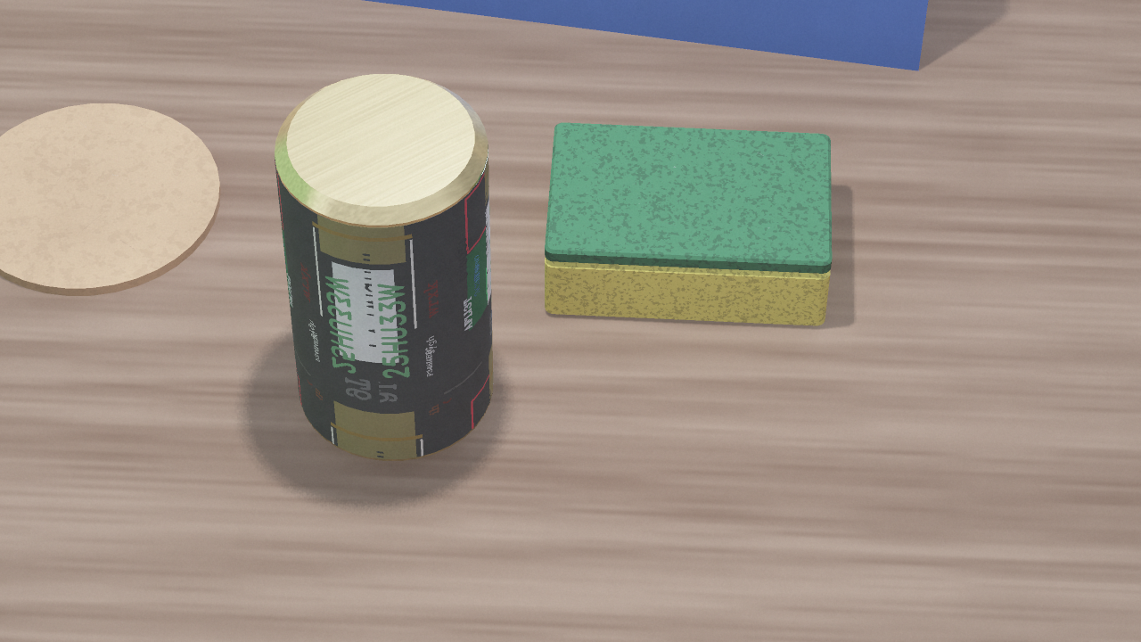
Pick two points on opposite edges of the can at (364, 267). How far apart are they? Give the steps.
Actual size ≈ 6.5 cm
Edges: (286, 270), (490, 264)
Size in pixels = √((490 - 286)² + (270 - 264)²) = 204 px
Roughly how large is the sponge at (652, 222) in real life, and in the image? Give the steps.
Actual size ≈ 9.7 cm
Edges: (547, 218), (831, 230)
Size in pixels = √((831 - 547)² + (230 - 218)²) = 284 px
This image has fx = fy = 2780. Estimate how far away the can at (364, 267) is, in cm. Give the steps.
Depth = focal length · actual size / size in pixels = 2780 · 6.5 / 204 = 88.6 cm
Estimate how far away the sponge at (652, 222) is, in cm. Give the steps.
Depth = focal length · actual size / size in pixels = 2780 · 9.7 / 284 = 95.0 cm
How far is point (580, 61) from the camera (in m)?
1.056
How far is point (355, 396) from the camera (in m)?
0.900
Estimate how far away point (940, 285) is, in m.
0.981
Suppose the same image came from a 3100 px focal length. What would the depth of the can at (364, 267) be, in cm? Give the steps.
Depth = focal length · actual size / size in pixels = 3100 · 6.5 / 204 = 98.8 cm
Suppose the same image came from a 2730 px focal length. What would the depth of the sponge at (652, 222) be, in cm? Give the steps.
Depth = focal length · actual size / size in pixels = 2730 · 9.7 / 284 = 93.2 cm
